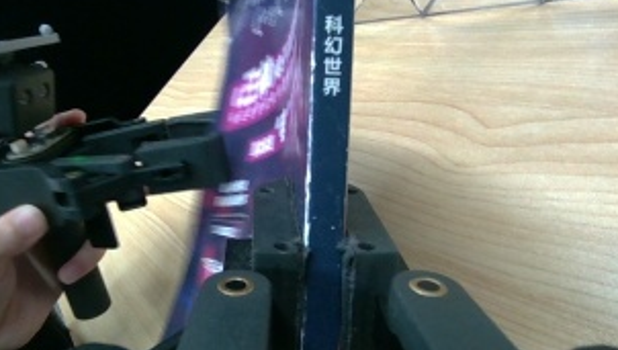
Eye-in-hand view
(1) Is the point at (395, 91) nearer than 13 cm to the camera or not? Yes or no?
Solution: no
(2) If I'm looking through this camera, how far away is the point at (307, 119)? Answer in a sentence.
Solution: The range from the camera to the point at (307, 119) is 8.3 cm.
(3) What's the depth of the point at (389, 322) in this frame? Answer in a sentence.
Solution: Looking through the camera, the point at (389, 322) is about 7.2 cm away.
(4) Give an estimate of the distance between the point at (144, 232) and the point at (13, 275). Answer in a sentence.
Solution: The distance separating the point at (144, 232) and the point at (13, 275) is roughly 15.8 cm.
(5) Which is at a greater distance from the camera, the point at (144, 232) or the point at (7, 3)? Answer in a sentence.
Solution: Of the pair the point at (144, 232) and the point at (7, 3), the one farther out is the point at (7, 3).
